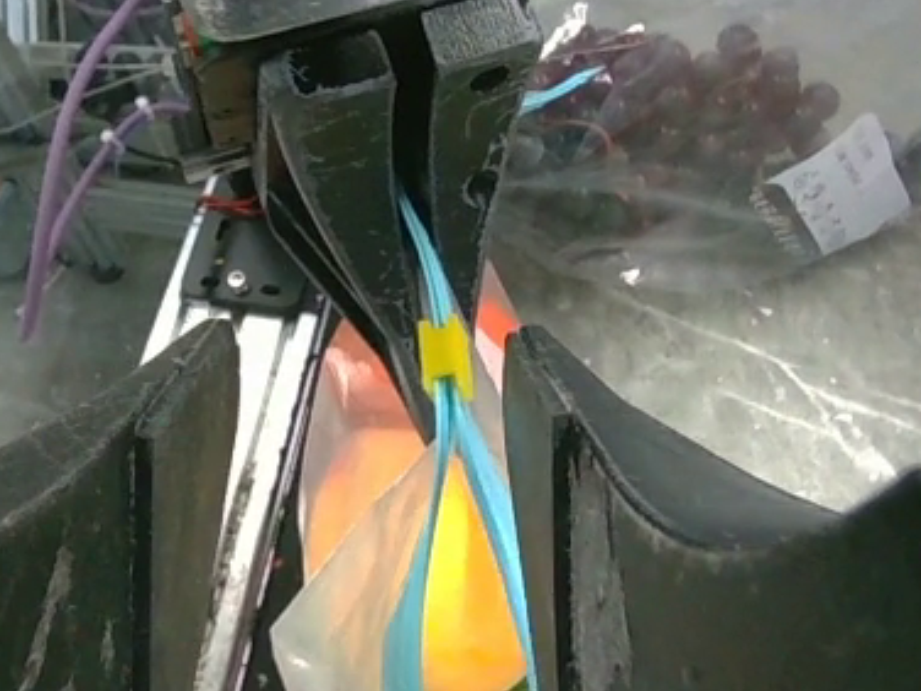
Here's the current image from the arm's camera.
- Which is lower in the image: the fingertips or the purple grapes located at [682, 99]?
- the fingertips
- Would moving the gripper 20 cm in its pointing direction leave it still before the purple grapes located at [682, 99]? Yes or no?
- yes
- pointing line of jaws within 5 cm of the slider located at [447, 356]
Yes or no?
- yes
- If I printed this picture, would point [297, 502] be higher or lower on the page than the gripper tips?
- lower
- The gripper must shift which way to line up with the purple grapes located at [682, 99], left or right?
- right
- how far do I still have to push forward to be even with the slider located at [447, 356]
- 1.1 cm
